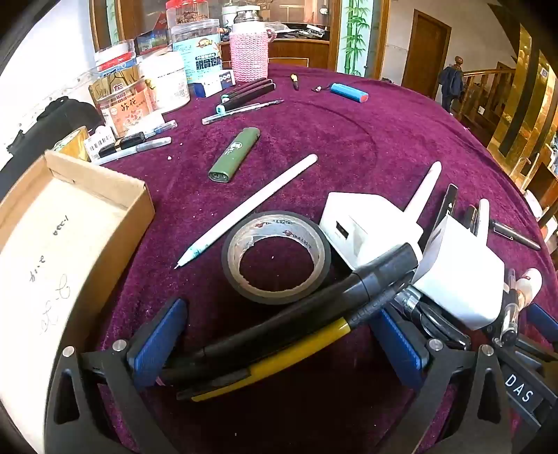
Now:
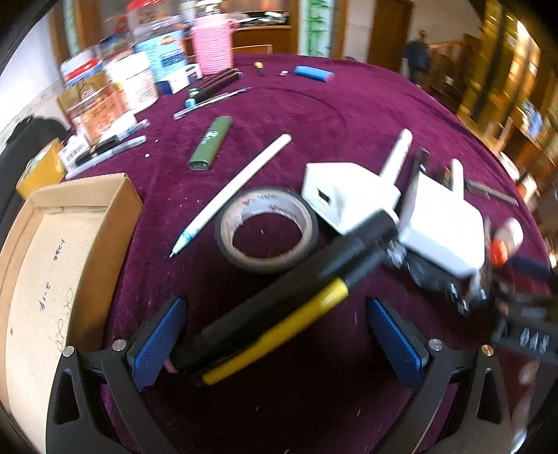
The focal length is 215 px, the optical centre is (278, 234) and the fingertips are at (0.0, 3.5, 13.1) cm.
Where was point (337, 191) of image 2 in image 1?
[357, 226]
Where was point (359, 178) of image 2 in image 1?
[383, 212]
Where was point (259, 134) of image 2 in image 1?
[286, 151]
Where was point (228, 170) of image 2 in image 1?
[248, 186]
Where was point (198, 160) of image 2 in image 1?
[219, 171]
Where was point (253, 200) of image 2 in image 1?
[268, 223]
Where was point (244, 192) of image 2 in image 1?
[260, 214]
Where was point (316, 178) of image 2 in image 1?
[337, 210]
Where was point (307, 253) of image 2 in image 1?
[314, 288]
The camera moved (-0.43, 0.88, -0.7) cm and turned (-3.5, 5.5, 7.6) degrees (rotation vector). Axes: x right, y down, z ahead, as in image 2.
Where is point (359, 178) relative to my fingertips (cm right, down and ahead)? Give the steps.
In image 1: (383, 212)
Lens distortion: too large to triangulate
Estimated depth ≈ 12.5 cm
Right of the camera ≈ 5.1 cm
Down from the camera ≈ -3.5 cm
Offset = (right, down, depth) - fingertips = (5.1, -3.5, 12.5) - (0.0, 3.5, 13.1) = (5.1, -7.0, -0.6) cm
Between the fingers? no
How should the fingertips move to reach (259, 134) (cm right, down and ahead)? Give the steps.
In image 1: (286, 151)
Lens distortion: small
Corrected for the turn = (286, 151) rotated by (3.5, -5.5, -7.6) degrees = (253, 136)
Shift in x = 253 - 259 = -6 px, too small to triangulate
Estimated depth ≈ 20.1 cm
Right of the camera ≈ -1.8 cm
Down from the camera ≈ -10.1 cm
Offset = (right, down, depth) - fingertips = (-1.8, -10.1, 20.1) - (0.0, 3.5, 13.1) = (-1.8, -13.6, 7.0) cm
Between the fingers? no
